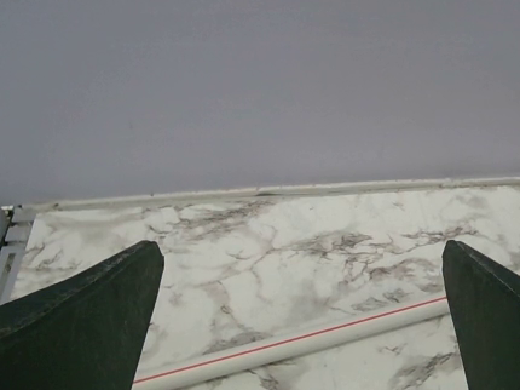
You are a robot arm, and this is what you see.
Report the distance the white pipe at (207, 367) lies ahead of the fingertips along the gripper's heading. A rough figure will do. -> 10 cm.
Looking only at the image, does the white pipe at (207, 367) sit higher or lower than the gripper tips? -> Lower.
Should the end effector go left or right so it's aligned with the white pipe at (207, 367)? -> Left.
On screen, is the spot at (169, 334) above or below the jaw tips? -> Below.
